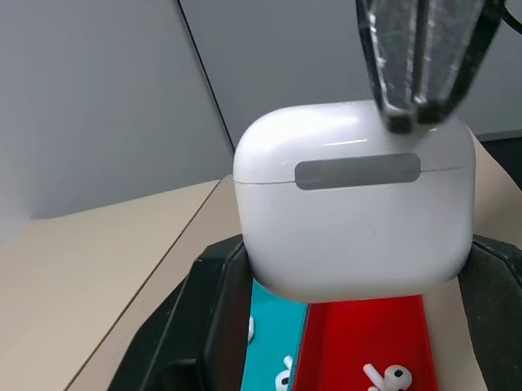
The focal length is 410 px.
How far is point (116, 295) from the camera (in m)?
0.448
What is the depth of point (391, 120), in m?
0.064
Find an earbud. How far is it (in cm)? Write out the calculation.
Pixel: (396, 381)
Edge pixels: (369, 379), (411, 380)
Apparent size = sqrt((411 - 369)^2 + (380 - 379)^2) = 42 px
True size ≈ 2.4 cm
Depth = focal length * true size / apparent size = 410 * 2.4 / 42 = 23.4 cm
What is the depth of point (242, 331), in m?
0.082
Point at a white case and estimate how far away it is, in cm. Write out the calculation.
Pixel: (334, 232)
Edge pixels: (239, 209), (473, 191)
Apparent size = sqrt((473 - 239)^2 + (209 - 191)^2) = 235 px
True size ≈ 4.8 cm
Depth = focal length * true size / apparent size = 410 * 4.8 / 235 = 8.4 cm
